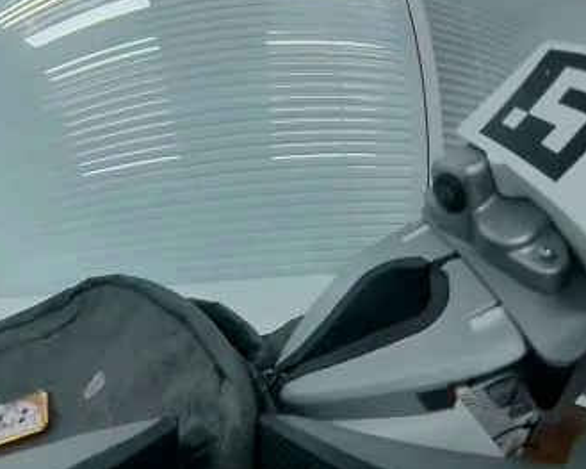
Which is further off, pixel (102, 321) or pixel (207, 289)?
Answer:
pixel (207, 289)
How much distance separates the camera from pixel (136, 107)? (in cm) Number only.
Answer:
43.6
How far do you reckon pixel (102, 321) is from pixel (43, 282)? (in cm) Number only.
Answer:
45.9
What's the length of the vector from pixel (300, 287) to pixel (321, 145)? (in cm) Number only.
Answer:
26.4
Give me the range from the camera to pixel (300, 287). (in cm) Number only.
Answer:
48.4
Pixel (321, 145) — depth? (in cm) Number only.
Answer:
51.2
